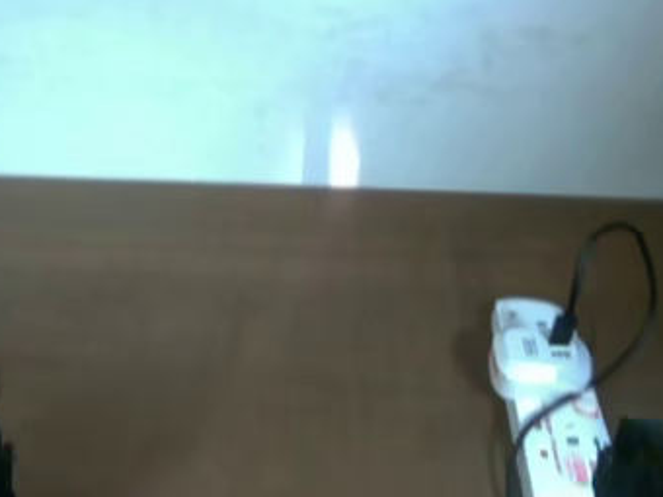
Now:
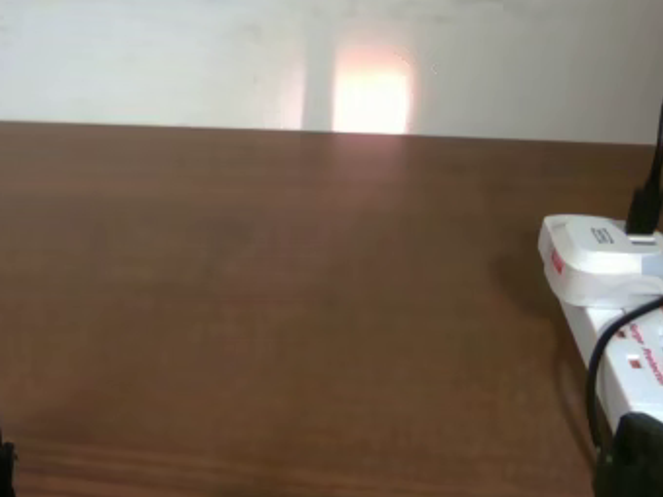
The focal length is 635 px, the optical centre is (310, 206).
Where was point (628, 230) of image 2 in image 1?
[551, 341]
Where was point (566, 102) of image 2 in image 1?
[529, 164]
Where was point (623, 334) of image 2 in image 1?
[539, 426]
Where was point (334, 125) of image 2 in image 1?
[330, 180]
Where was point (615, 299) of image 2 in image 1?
[537, 394]
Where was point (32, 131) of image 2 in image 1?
[68, 190]
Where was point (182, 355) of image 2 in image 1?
[215, 435]
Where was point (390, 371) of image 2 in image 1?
[369, 448]
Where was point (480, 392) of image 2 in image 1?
[433, 467]
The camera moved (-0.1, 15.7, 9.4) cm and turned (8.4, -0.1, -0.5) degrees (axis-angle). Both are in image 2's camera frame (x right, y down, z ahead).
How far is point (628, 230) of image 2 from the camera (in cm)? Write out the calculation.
Same point in image 1: (551, 341)
Lens distortion: small
Corrected for the turn = (551, 341) rotated by (-8.4, 0.1, 0.5) degrees = (561, 445)
Shift in y = 445 - 230 = 215 px
Pixels from centre = 445 - 206 = 239 px
Depth = (focal length · move down - pixels from centre · move ahead) / shift = (635 · 15.7 - 239 · 9.4) / 215 = (9969.5 - 2246.6) / 215 = 7722.9 / 215 = 35.9 cm
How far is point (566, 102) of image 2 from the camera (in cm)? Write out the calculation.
Same point in image 1: (529, 164)
Lens distortion: small
Corrected for the turn = (529, 164) rotated by (-8.4, 0.1, 0.5) degrees = (530, 259)
Shift in y = 259 - 102 = 157 px
Pixels from centre = 259 - 206 = 53 px
Depth = (focal length · move down - pixels from centre · move ahead) / shift = (635 · 15.7 - 53 · 9.4) / 157 = (9969.5 - 498.2) / 157 = 9471.3 / 157 = 60.3 cm
